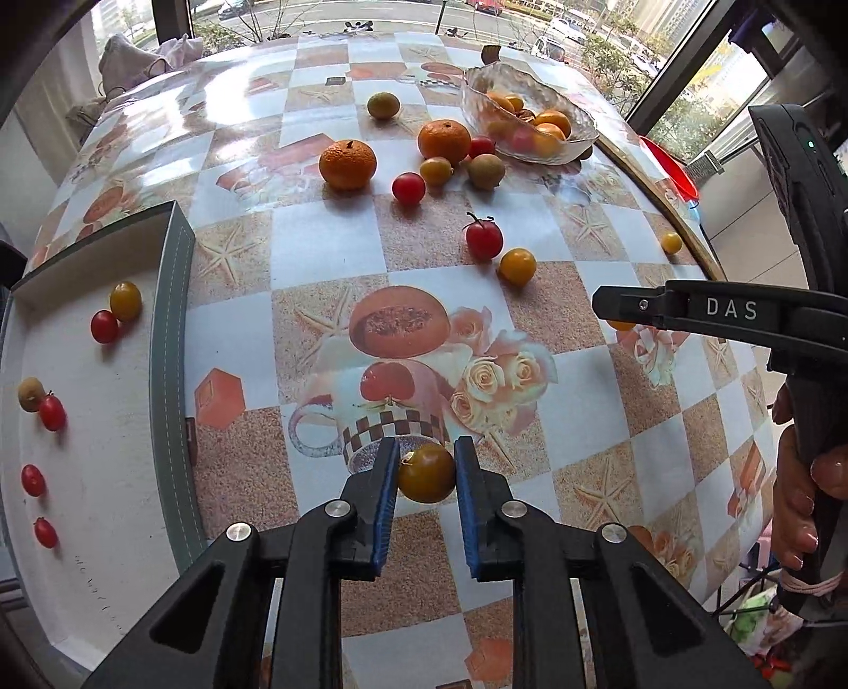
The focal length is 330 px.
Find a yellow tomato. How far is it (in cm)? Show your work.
Location: (517, 266)
Opposite edges: (504, 254), (532, 277)
Apparent span = √((532 − 504)² + (277 − 254)²) = 36 px
True span ≈ 2.1 cm
Distance = focal length × true span / apparent span = 330 × 2.1 / 36 = 19.2 cm
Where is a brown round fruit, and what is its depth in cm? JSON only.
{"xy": [428, 472], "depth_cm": 10.7}
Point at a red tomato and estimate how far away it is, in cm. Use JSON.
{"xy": [407, 187], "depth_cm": 18.1}
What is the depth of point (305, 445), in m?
0.145
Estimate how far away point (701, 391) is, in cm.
20.3
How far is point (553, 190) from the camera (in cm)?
22.8
